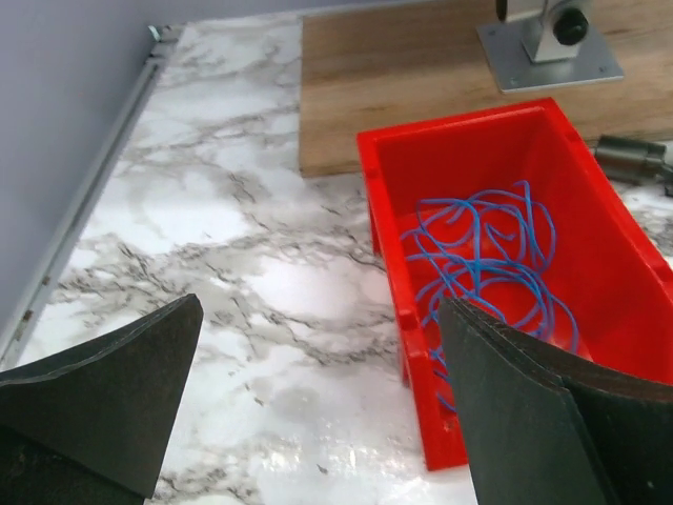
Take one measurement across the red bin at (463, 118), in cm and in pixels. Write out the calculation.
Physical size ≈ 12.0 cm
Edge pixels: (393, 303), (651, 243)
Apparent size = √((651 - 393)² + (303 - 243)²) = 265 px
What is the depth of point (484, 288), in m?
0.263
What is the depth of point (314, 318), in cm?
27.0
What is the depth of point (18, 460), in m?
0.064
